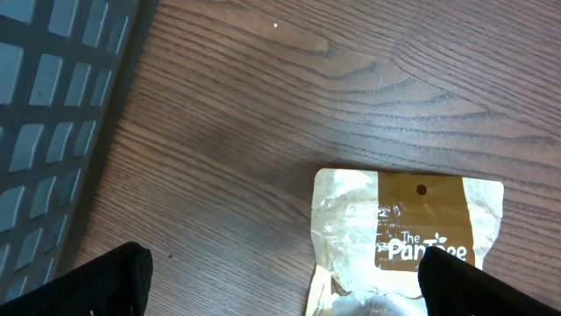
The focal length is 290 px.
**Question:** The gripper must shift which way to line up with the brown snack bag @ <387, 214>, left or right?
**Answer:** Should be right.

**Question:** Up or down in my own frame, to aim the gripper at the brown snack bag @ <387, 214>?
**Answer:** Move the gripper down.

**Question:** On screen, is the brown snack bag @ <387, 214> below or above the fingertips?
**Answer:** The brown snack bag @ <387, 214> appears above the fingertips in the picture.

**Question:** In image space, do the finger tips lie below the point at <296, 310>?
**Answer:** No.

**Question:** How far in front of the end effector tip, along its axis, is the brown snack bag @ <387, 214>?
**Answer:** Close to 8.2 cm.

